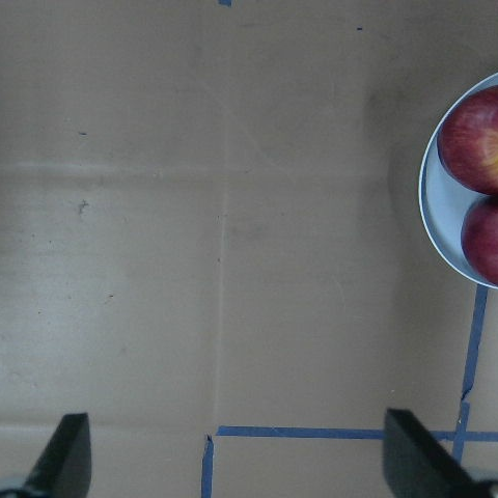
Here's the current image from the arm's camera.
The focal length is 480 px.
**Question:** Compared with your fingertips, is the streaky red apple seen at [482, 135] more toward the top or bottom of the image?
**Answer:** The streaky red apple seen at [482, 135] is nearer the top of the image than the fingertips.

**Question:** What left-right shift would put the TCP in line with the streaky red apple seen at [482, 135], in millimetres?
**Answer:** Something like 181 mm to the right.

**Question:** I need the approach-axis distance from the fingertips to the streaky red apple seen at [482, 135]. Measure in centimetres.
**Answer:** Something like 18.2 cm.

